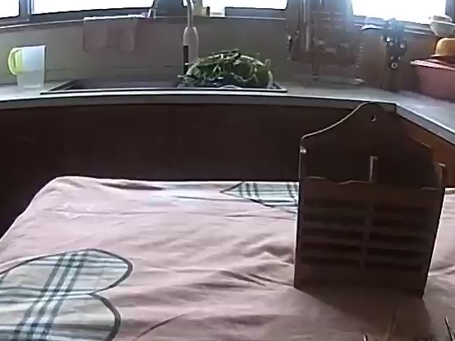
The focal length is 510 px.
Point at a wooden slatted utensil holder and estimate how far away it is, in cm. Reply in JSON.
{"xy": [372, 185], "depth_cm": 46.4}
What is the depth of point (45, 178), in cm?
161.6
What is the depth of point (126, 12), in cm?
204.9
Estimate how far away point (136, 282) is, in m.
0.512
